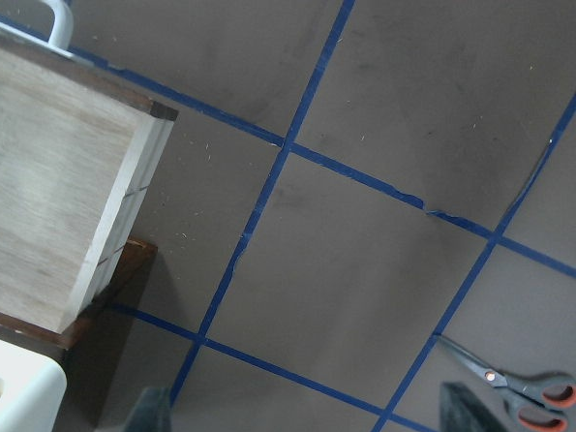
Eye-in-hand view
hand lateral shift for the blade at (463, 355): 8.0in to the right.
the blade at (463, 355) depth along approach from the fingertips: 13.1in.
